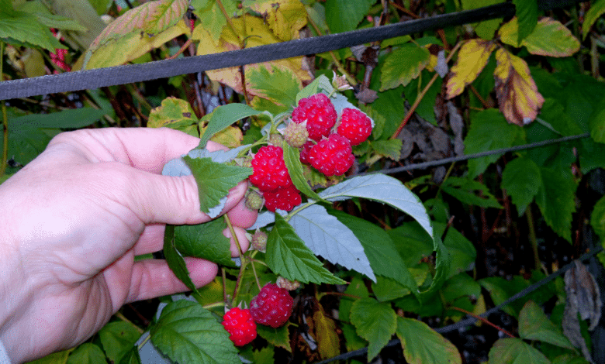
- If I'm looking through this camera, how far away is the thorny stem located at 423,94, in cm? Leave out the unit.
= 32.5
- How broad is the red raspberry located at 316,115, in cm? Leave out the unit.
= 1.8
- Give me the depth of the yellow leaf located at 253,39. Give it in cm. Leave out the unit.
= 28.1
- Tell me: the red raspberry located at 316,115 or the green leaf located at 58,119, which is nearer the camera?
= red raspberry
